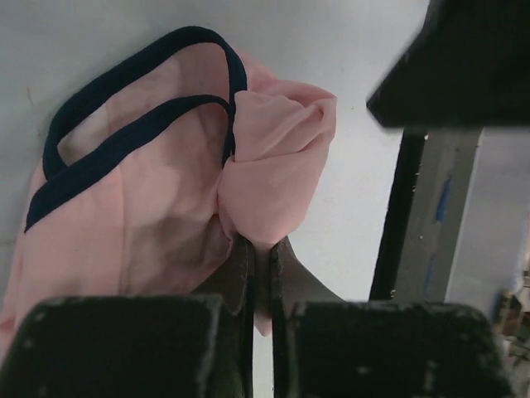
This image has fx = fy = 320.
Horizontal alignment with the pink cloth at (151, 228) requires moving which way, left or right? left
